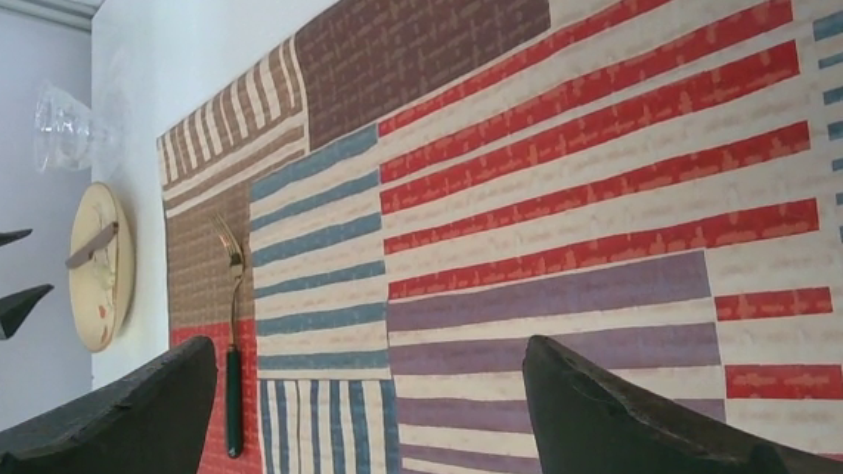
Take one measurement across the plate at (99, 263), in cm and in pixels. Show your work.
True size: about 19.2 cm
Edges: (95, 182), (106, 345)
Size in pixels = sqrt((106 - 95)^2 + (345 - 182)^2) = 163 px
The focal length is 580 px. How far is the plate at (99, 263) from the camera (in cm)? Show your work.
Distance = focal length * true size / size in pixels = 580 * 19.2 / 163 = 68.3 cm
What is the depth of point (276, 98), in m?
0.420
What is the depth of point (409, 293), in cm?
31.3
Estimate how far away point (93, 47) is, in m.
0.782
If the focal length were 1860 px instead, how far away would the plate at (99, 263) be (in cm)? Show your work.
Distance = focal length * true size / size in pixels = 1860 * 19.2 / 163 = 219.1 cm
